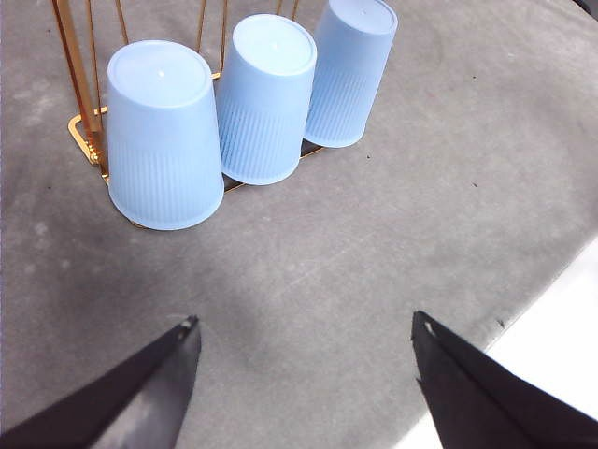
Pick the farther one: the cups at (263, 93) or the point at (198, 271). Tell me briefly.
The point at (198, 271) lies farther out.
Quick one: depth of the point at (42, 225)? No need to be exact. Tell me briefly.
It's roughly 33cm from the lens.
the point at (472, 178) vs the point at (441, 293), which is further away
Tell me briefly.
The more distant is the point at (472, 178).
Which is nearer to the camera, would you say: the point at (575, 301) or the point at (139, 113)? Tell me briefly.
Should be the point at (139, 113).
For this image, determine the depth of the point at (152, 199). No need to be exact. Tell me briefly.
29cm from the camera.
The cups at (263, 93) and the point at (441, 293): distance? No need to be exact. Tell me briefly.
~25cm
